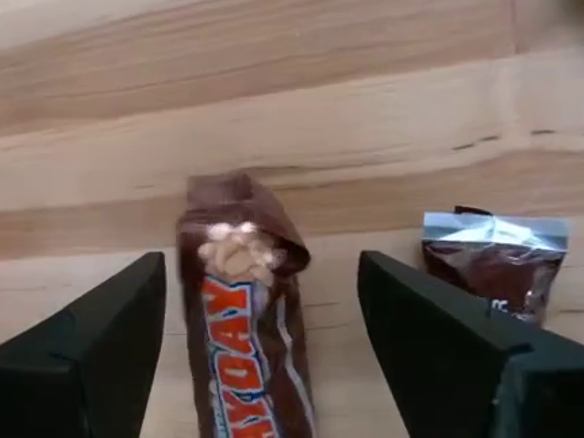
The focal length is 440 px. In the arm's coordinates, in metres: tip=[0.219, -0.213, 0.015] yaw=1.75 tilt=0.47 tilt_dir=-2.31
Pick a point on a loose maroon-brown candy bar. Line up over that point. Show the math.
Loose maroon-brown candy bar: at (244, 317)
Going straight down, the gripper lands at: (270, 268)
Gap right in the image ≈ -0.004 m
Gap up in the image ≈ -0.009 m
Image right, in the arm's axes = (cos(yaw), sin(yaw)) = (cos(1.75), sin(1.75)) = (-0.178, 0.984)
Image up, in the arm's axes = (-sin(yaw), cos(yaw)) = (-0.984, -0.178)
Move = gap right · image right + gap up · image up = -0.004 · (-0.178, 0.984) + (-0.009) · (-0.984, -0.178) = (0.010, -0.002) m
New position = tip + move = (0.219, -0.213) + (0.010, -0.002) = (0.229, -0.215) m
Length of the move = √(0.010² + (-0.002)²) = 0.010 m
Lined up before the move (within 0.02 m)? 0.010 < 0.02, so yes
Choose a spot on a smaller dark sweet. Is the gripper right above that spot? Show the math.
Smaller dark sweet: at (496, 262)
Going straight down, the gripper lands at: (270, 268)
Gap right in the image ≈ 0.055 m
Gap up in the image ≈ 0.001 m
Image right, in the arm's axes = (cos(yaw), sin(yaw)) = (cos(1.75), sin(1.75)) = (-0.178, 0.984)
Image up, in the arm's axes = (-sin(yaw), cos(yaw)) = (-0.984, -0.178)
Move = gap right · image right + gap up · image up = 0.055 · (-0.178, 0.984) + 0.001 · (-0.984, -0.178) = (-0.011, 0.054) m
New position = tip + move = (0.219, -0.213) + (-0.011, 0.054) = (0.208, -0.159) m
Length of the move = √((-0.011)² + 0.054²) = 0.055 m
Lined up (within 0.02 m)? 0.055 ≥ 0.02, so no
